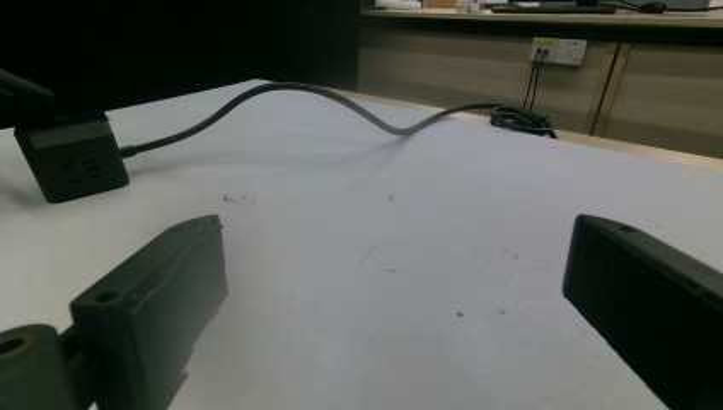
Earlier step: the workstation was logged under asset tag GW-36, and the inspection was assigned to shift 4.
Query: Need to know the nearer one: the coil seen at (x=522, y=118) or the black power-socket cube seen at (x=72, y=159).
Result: black power-socket cube
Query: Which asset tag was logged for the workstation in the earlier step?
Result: The workstation was logged under asset tag GW-36.
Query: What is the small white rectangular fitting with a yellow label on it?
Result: A wall power outlet.
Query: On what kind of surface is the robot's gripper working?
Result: A white tabletop.
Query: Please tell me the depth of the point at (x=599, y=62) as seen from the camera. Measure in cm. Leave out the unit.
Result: 125.9
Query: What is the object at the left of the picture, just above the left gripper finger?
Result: It is a black cube-shaped power socket.
